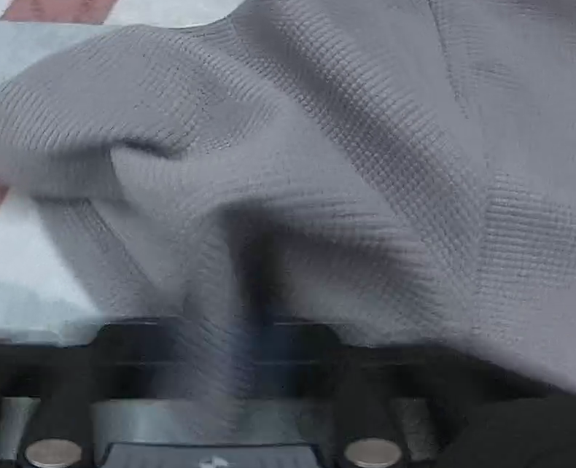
(1) Between point (539, 462) and point (217, 103), what's closest to the camera?
Solution: Going with point (539, 462).
(2) What is the depth value of point (123, 292)?
Solution: 152 millimetres, roughly.
(3) How far away does point (359, 407) sit from the point where this was shot?
Solution: That's 77 millimetres.
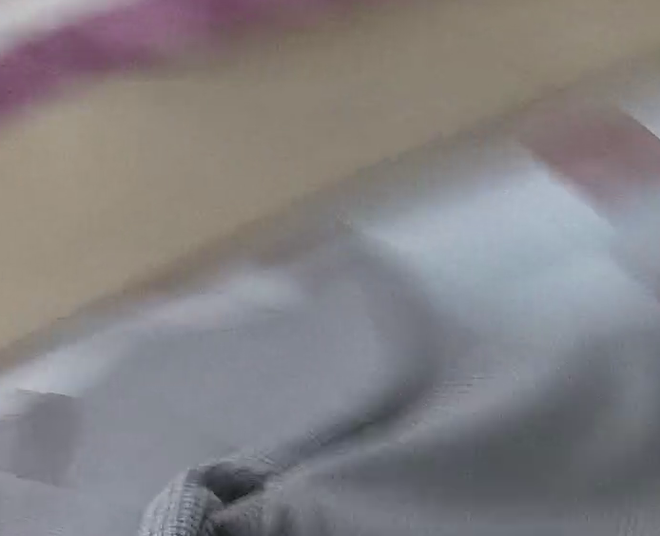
(4) What is the depth value of point (574, 70)?
Solution: 417 millimetres, roughly.
(5) How far away does point (492, 258) sit from the point where this was shot?
Solution: That's 323 millimetres.
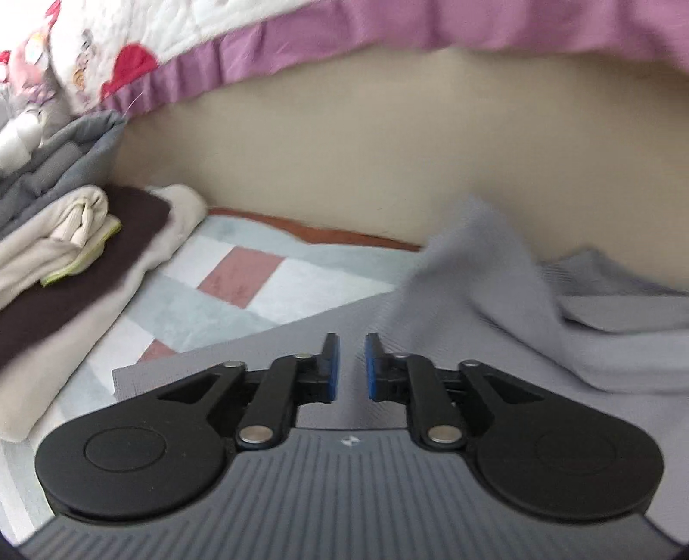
(6) What is the depth value of point (105, 240)?
Solution: 237 millimetres, roughly.
(7) How far away does point (480, 402) sit from the point where this was shot?
Solution: That's 76 millimetres.
